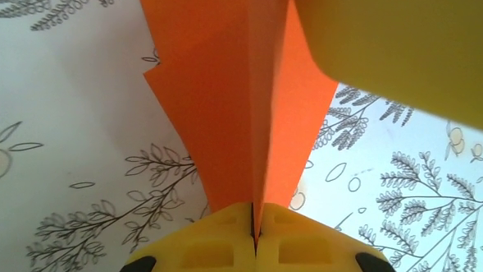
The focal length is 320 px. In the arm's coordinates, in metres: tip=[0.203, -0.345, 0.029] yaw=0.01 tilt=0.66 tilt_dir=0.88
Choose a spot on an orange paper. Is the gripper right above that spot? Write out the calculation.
Orange paper: pixel (223, 68)
Spot straight below the gripper: (235, 206)
Gap right in the picture ≈ -0.005 m
Gap up in the picture ≈ 0.046 m
Picture right, in the arm's axes = (cos(yaw), sin(yaw)) = (cos(0.01), sin(0.01)) = (1.000, 0.010)
Picture up, in the arm's axes = (-sin(yaw), cos(yaw)) = (-0.010, 1.000)
Move = gap right × picture right + gap up × picture up = -0.005 × (1.000, 0.010) + 0.046 × (-0.010, 1.000) = (-0.005, 0.046) m
New position = tip + move = (0.203, -0.345) + (-0.005, 0.046) = (0.198, -0.299) m
Distance to move = √((-0.005)² + 0.046²) = 0.046 m
Lined up (within 0.02 m)? 0.046 ≥ 0.02, so no
